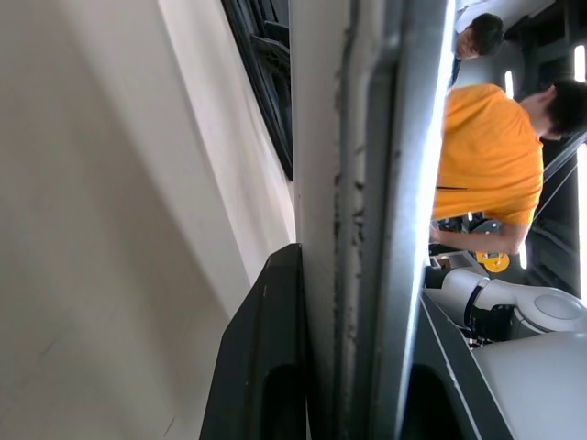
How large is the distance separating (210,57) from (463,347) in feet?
0.879

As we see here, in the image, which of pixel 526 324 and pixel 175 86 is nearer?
pixel 175 86

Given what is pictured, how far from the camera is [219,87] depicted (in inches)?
10.58

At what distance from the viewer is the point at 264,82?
399 mm

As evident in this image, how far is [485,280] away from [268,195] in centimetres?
29.9

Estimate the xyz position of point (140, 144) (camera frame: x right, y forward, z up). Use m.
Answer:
(-0.065, 0.153, 0.032)

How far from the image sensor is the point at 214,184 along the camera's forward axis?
0.210 metres

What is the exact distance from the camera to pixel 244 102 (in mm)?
328

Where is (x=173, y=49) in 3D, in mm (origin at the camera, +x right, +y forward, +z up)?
(-71, 212, 100)

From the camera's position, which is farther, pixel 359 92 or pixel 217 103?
pixel 217 103

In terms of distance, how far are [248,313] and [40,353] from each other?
0.057 m

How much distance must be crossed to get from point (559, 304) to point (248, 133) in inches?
14.44

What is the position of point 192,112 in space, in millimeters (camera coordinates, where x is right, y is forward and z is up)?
(-60, 211, 63)

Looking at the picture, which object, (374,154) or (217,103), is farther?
(217,103)

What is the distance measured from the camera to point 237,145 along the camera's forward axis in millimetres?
270

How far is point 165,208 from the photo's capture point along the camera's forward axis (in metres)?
0.154

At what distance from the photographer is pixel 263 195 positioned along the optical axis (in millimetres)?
302

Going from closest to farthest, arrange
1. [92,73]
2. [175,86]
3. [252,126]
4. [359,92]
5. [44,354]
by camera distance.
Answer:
[359,92] → [44,354] → [92,73] → [175,86] → [252,126]

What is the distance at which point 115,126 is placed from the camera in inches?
5.59

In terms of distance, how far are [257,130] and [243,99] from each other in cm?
3.3

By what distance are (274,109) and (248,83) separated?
0.063 m

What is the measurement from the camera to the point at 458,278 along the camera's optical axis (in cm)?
44.8

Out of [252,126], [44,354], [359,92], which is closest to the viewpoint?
[359,92]
